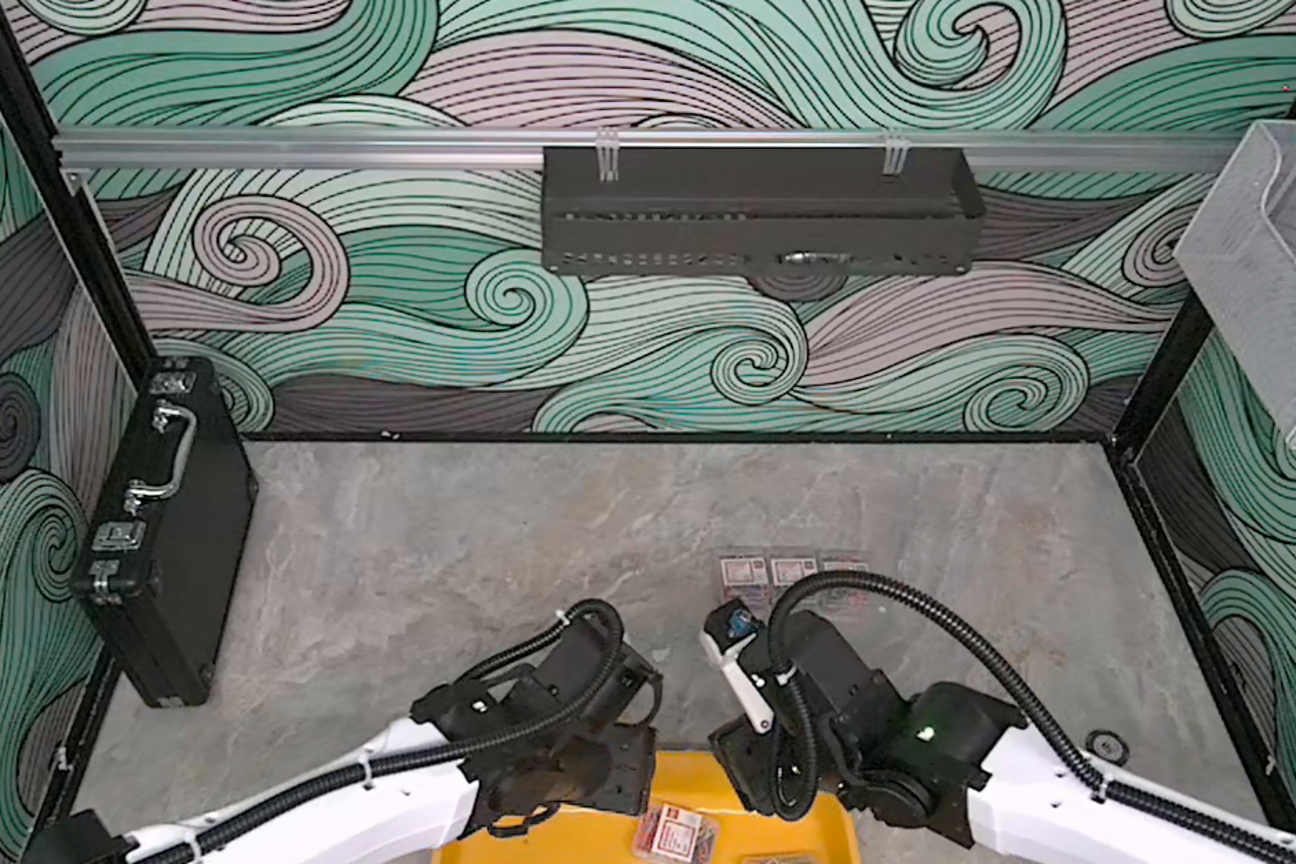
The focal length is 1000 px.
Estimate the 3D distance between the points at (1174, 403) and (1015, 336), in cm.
20.8
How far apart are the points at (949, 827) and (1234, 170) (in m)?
0.729
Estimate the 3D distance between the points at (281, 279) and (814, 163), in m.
0.585
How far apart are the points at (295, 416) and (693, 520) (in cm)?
51.6
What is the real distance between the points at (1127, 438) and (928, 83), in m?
0.562
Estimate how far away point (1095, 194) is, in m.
1.026
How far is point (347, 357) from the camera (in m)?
1.186
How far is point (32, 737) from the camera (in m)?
0.976
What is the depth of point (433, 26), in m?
0.900
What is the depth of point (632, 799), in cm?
73.4
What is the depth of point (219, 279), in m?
1.108
